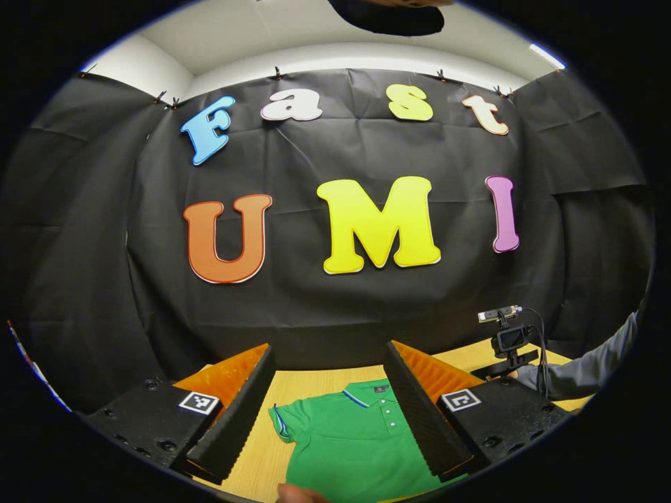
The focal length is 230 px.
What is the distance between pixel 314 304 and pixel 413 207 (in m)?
0.421

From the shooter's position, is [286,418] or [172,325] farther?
[172,325]

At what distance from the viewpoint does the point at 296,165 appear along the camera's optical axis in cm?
64.4

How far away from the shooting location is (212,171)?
0.642 meters

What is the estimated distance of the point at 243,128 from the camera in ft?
2.117

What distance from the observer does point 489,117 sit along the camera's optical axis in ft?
1.864

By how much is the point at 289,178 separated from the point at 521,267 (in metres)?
0.855

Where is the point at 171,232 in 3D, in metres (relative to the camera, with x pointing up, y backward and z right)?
(0.074, -0.589, -0.536)

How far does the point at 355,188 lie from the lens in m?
0.624

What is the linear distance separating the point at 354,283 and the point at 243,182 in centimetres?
49.3

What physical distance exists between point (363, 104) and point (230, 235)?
27.29 inches

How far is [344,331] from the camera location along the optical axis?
1.946ft

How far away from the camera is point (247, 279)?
1.977 ft

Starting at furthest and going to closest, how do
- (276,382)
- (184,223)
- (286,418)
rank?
(184,223)
(276,382)
(286,418)

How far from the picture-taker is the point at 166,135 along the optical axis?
1.957ft

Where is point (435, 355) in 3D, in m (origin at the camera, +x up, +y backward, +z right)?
(-0.367, -0.578, 0.316)

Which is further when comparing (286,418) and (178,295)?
(178,295)

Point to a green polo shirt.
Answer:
(347,439)
